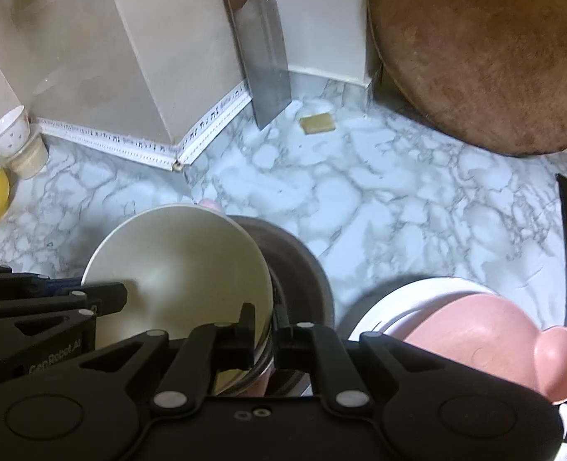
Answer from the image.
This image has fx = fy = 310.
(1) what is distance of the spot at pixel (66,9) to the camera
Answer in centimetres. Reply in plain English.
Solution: The spot at pixel (66,9) lies at roughly 19.4 centimetres from the camera.
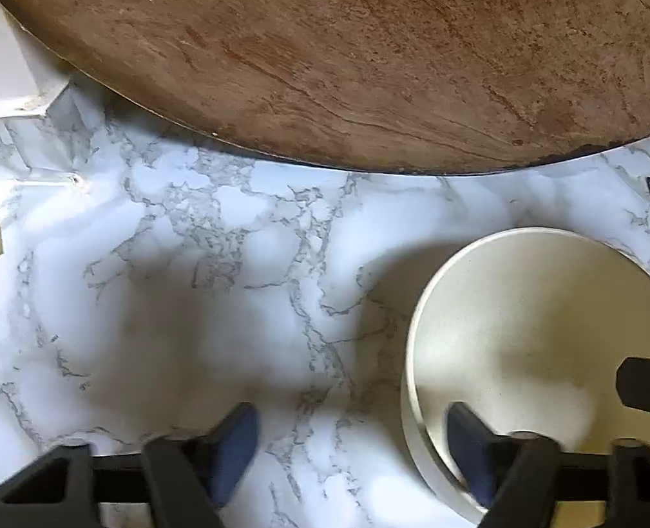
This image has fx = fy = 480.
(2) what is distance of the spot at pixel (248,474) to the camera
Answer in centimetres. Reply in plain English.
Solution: The spot at pixel (248,474) lies at roughly 17.8 centimetres from the camera.
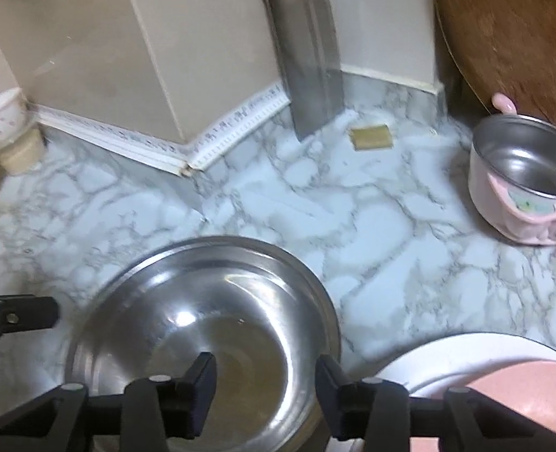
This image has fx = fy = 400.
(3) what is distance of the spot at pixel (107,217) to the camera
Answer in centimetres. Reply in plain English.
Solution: The spot at pixel (107,217) lies at roughly 44.4 centimetres from the camera.
